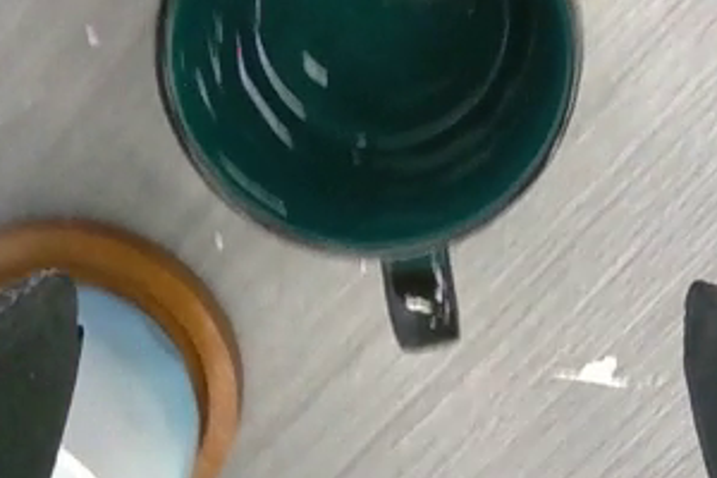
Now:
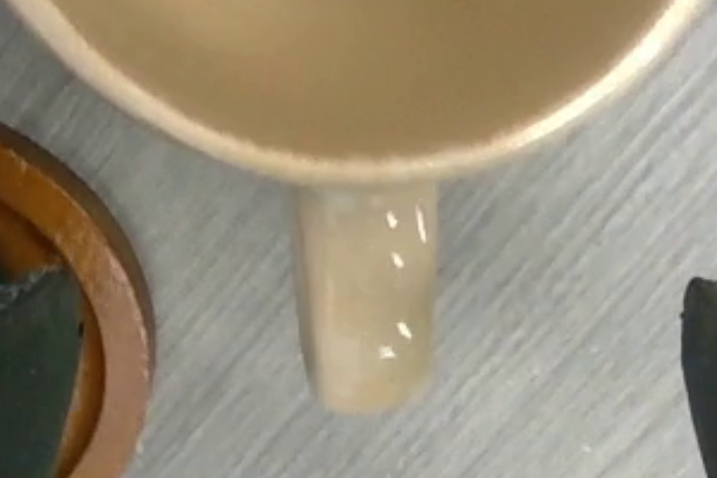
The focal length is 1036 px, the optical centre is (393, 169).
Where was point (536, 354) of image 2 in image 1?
out of view
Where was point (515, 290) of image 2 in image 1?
out of view
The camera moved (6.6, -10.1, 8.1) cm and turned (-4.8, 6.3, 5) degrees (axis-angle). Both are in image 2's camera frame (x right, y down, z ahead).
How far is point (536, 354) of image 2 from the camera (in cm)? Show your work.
Same point in image 1: out of view, so can't triangulate
Depth by eye ≈ 23.7 cm
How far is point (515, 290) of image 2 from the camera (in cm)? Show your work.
Same point in image 1: out of view, so can't triangulate
Depth by eye ≈ 23.1 cm
